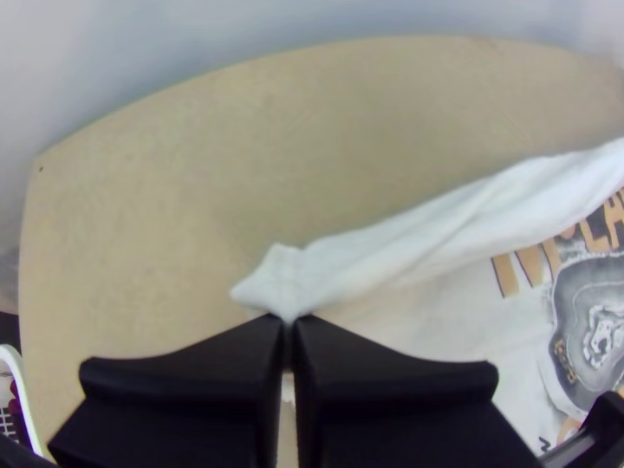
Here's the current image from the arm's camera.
> checking depth order, the point at [230, 30] or the point at [493, 158] nearer the camera?
the point at [493, 158]
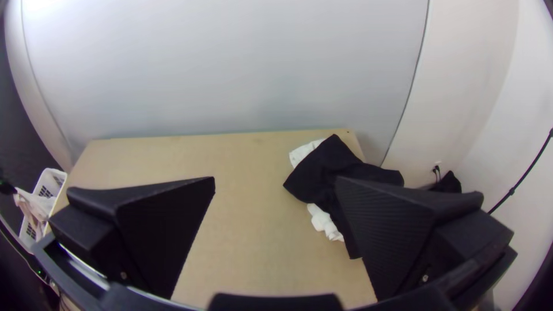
> checking depth order, the point at [211, 222] or the point at [189, 235] nearer the camera?
the point at [189, 235]
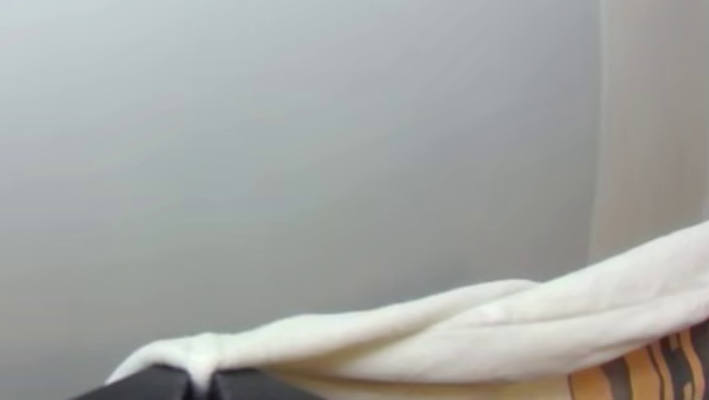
> checking depth order, the point at [56, 46] or the point at [267, 68] nearer the camera?
the point at [56, 46]
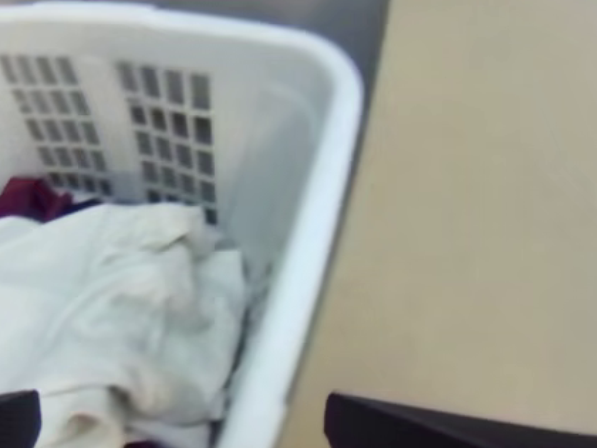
> checking depth order, the point at [233, 440] or the point at [580, 229] nearer the camera?
the point at [233, 440]
